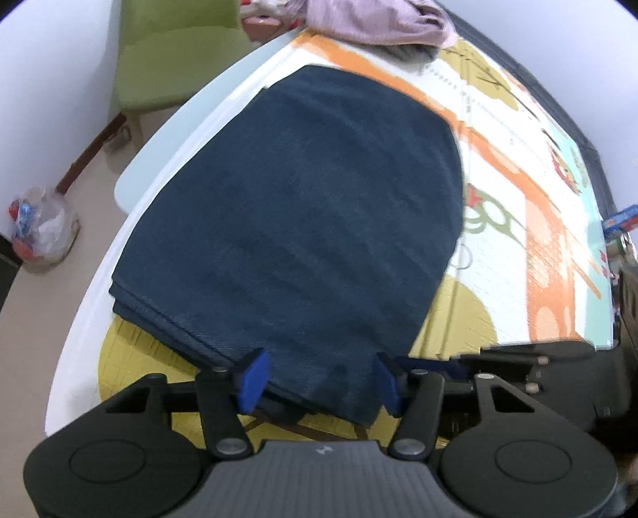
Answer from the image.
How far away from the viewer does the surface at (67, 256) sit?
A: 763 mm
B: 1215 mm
A
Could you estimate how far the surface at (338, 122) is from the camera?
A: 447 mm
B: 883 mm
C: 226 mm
C
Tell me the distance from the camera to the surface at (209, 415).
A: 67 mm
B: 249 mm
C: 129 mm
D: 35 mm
A
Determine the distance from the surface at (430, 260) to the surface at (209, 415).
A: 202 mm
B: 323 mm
A
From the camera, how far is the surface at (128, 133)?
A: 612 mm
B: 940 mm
B
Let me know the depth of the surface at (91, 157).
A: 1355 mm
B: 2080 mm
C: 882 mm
C
